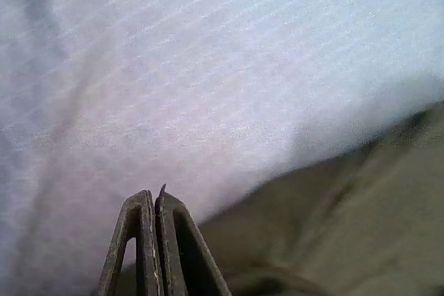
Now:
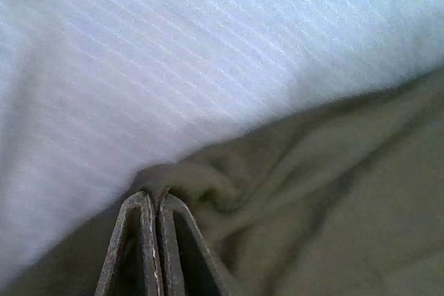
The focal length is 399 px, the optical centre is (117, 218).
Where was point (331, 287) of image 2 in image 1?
out of view
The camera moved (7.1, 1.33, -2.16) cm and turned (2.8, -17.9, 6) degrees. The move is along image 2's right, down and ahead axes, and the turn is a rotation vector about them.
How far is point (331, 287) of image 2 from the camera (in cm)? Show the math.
In image 1: out of view, so can't triangulate
Estimated depth ≈ 19.5 cm
